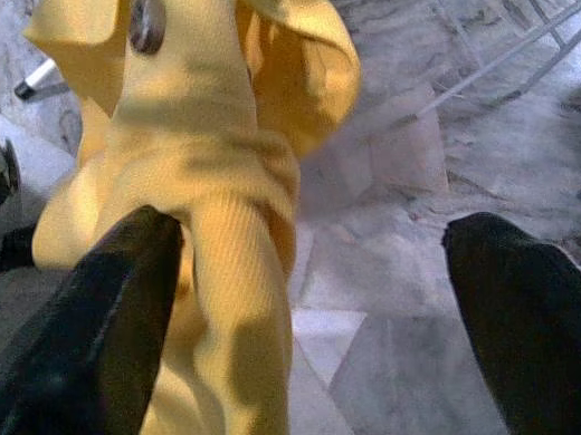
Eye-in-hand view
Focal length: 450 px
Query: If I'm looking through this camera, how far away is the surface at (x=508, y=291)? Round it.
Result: 8 centimetres
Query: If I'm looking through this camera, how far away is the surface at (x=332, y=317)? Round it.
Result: 91 centimetres
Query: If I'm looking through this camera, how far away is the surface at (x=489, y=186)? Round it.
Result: 114 centimetres
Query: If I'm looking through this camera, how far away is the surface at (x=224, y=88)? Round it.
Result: 10 centimetres
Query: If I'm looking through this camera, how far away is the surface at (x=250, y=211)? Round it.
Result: 9 centimetres
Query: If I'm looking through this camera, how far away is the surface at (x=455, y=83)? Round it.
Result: 124 centimetres
